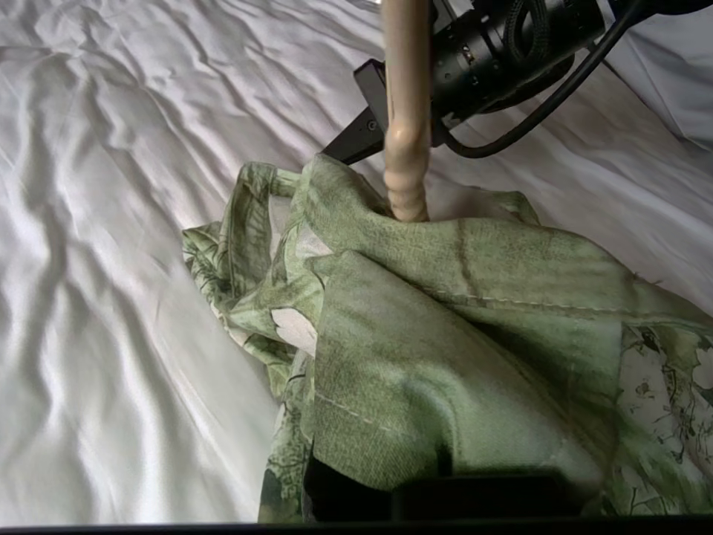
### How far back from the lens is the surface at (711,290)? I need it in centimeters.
approximately 46.4 centimeters

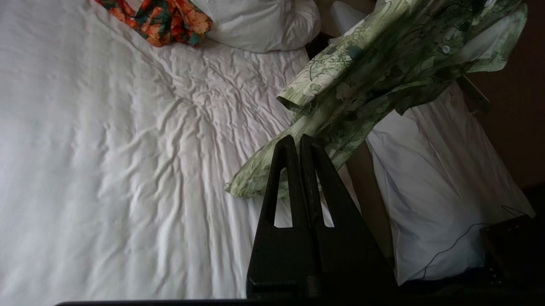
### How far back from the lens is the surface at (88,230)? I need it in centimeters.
approximately 58.0 centimeters

